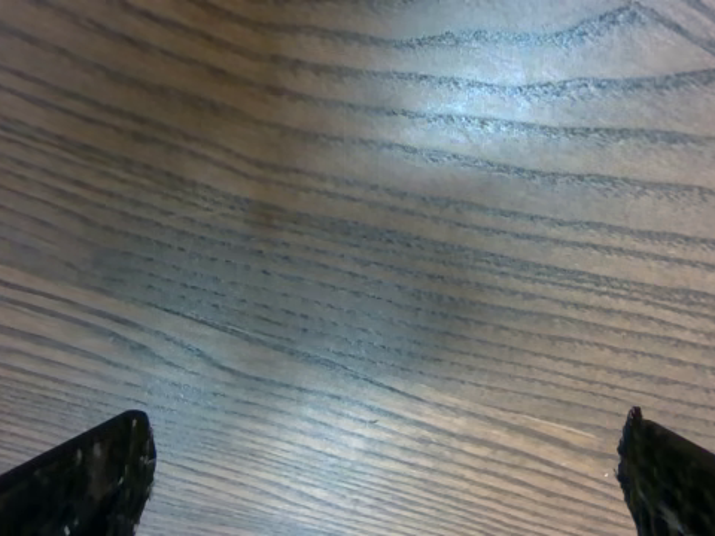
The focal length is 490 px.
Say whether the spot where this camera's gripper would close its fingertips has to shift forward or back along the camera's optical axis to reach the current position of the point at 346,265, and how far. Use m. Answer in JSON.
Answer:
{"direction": "forward", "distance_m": 0.044}

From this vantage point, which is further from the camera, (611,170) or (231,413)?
(231,413)

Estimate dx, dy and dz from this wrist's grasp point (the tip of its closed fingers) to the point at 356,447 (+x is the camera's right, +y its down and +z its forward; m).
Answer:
(-0.006, 0.027, 0.071)

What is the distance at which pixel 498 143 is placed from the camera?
0.414 feet

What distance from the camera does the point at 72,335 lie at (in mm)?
146

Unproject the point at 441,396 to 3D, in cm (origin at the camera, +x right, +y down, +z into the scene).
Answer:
(2.8, 4.3, 15.8)

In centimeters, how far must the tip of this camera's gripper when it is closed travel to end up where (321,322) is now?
5.7

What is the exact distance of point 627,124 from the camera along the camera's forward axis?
4.91 inches

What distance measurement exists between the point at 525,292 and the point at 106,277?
121mm

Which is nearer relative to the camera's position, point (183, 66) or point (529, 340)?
point (183, 66)

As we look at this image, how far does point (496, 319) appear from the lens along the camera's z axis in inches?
5.79

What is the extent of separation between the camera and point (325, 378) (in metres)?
0.154

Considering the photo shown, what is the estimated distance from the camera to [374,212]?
133mm

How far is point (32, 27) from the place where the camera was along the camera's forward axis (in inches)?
4.53

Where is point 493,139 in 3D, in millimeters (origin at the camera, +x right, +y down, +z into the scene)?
(36, -34, 126)

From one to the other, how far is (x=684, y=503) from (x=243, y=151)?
0.118 meters

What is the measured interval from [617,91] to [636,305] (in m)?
0.067

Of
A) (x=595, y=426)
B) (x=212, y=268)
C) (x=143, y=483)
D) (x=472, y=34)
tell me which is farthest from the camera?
(x=595, y=426)

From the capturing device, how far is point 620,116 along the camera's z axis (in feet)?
0.407

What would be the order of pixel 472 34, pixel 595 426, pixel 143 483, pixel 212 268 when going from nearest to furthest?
1. pixel 143 483
2. pixel 472 34
3. pixel 212 268
4. pixel 595 426

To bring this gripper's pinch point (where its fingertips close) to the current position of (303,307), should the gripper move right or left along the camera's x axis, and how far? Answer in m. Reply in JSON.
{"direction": "left", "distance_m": 0.022}

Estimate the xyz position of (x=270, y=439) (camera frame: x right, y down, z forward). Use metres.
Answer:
(-0.029, 0.057, 0.163)

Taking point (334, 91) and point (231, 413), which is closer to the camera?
point (334, 91)

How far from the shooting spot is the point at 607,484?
176mm

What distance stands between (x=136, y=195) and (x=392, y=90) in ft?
0.236

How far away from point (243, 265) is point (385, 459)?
84 mm
